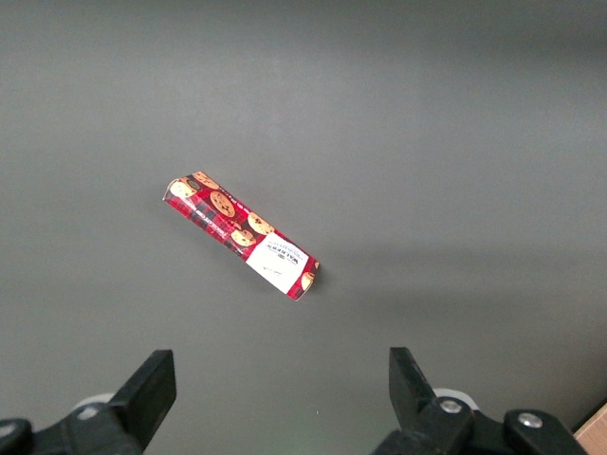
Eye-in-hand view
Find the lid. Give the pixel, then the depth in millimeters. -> I can't find the lid in this picture.
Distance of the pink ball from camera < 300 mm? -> There isn't a pink ball in this view.
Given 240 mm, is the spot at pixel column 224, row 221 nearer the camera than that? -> No
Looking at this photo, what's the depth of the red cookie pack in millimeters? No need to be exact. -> ~517 mm
